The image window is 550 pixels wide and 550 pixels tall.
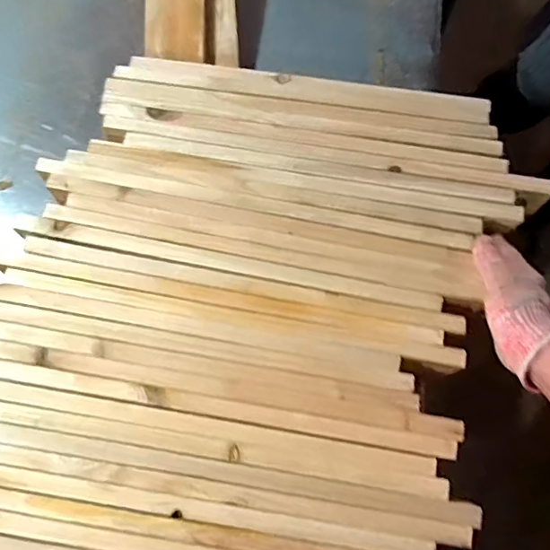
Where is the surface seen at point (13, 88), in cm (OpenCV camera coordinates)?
(-37.5, -26.7, 72.6)

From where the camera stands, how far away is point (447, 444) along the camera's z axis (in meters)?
0.493

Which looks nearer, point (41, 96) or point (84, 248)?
point (84, 248)

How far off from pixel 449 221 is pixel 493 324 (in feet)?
0.434

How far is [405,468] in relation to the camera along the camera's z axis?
487mm

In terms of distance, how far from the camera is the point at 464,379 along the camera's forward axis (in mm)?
1234

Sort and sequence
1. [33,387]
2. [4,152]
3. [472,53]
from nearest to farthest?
[33,387] → [4,152] → [472,53]

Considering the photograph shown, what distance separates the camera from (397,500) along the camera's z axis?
476 mm

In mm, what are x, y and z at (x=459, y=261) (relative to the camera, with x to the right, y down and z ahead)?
(202, -15, 559)

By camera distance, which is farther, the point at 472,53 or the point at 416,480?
the point at 472,53

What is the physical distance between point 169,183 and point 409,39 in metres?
0.432

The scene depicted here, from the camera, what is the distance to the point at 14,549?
45.2 centimetres

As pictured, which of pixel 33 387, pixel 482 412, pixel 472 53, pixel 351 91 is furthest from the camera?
pixel 472 53

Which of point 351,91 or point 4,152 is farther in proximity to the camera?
point 4,152

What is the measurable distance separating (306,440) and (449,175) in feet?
1.133

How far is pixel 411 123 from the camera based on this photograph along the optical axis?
2.020ft

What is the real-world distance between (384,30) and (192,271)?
48.0cm

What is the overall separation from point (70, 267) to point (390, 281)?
351 mm

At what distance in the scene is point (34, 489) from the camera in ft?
1.542

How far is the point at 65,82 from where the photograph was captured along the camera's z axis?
0.720 m

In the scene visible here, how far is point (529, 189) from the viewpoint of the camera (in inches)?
23.30

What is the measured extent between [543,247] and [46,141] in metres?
1.153

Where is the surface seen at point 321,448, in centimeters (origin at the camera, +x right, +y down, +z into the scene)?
(4.5, 16.9, 49.1)
